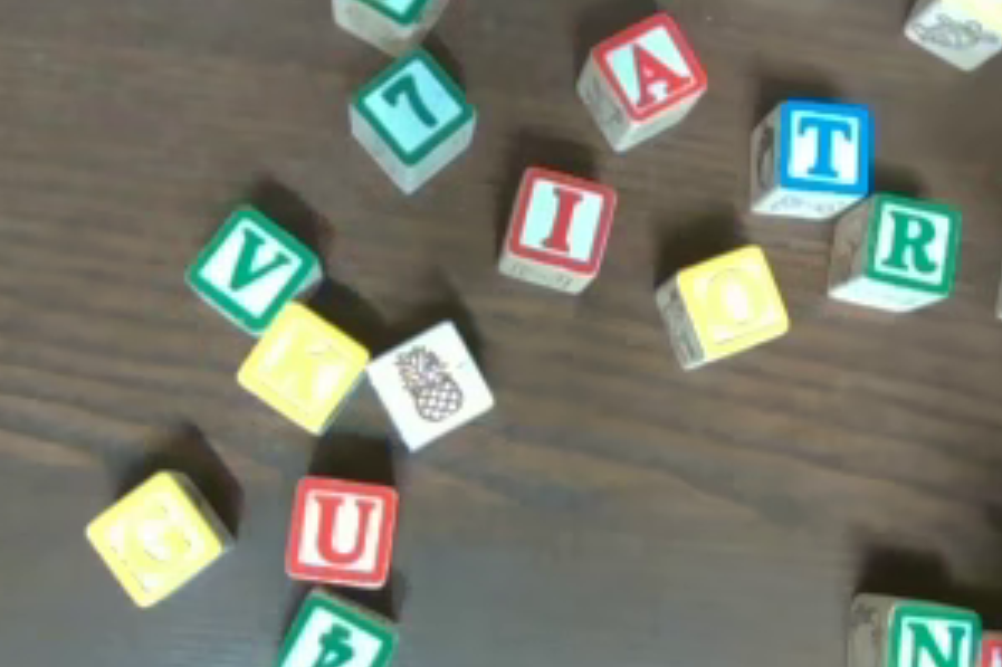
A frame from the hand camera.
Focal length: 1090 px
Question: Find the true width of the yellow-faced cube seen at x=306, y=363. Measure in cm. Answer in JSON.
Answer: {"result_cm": 3.2}

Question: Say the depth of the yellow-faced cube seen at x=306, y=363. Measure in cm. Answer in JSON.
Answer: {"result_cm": 33.2}

